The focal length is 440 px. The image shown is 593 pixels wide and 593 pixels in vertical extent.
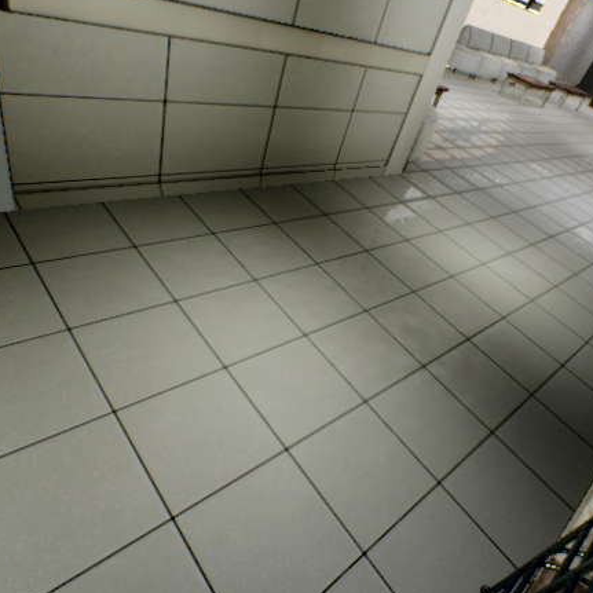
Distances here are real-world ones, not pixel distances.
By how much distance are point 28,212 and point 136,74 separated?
3.23 ft

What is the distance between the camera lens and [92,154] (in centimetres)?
271

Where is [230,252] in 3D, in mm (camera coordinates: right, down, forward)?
(-400, -280, 2854)

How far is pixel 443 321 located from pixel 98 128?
2.39 metres

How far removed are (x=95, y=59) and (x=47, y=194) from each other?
0.80 metres

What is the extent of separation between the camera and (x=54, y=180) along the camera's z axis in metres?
2.69

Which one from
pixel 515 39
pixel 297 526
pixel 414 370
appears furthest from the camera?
pixel 515 39

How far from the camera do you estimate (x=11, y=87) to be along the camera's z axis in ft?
7.49

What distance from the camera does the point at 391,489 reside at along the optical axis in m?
1.86

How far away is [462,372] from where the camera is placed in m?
2.52

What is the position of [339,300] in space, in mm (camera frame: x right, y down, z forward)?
(282, 25, 2752)

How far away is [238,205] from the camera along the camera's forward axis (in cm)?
331

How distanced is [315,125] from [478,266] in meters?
1.78

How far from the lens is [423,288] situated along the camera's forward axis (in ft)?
10.2

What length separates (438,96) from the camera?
6.47 m

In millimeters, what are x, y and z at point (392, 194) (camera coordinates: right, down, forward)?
(958, -995, 4206)

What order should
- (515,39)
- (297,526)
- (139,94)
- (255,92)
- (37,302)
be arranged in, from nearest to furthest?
(297,526) → (37,302) → (139,94) → (255,92) → (515,39)

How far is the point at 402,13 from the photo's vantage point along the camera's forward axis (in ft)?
10.9

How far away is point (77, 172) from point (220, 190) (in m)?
0.98

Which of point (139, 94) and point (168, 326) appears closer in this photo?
point (168, 326)

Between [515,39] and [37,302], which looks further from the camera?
[515,39]

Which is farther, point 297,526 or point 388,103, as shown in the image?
point 388,103

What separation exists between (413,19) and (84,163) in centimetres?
270
